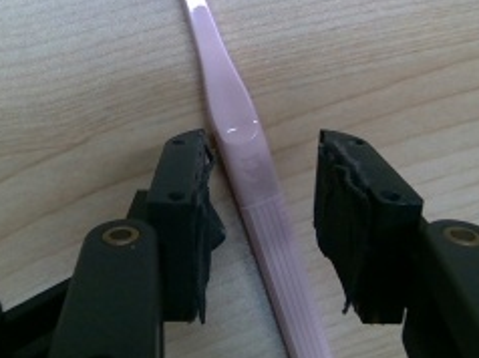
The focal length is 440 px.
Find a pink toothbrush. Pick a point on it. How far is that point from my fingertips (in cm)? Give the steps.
Where the fingertips would meet: at (259, 186), depth: about 11.2 cm
Pink toothbrush: at (242, 135), depth: about 11.9 cm
Forward = object depth - fingertip depth = 11.9 - 11.2 = 0.7 cm
Right of the fingertips: about -0.4 cm
Down from the fingertips: about -1.3 cm
Total distance = sqrt(forward^2 + right^2 + down^2) = sqrt(0.7^2 + (-0.4)^2 + (-1.3)^2) = 1.5 cm
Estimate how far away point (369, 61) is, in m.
0.12
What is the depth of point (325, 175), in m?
0.10
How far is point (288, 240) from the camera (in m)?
0.12
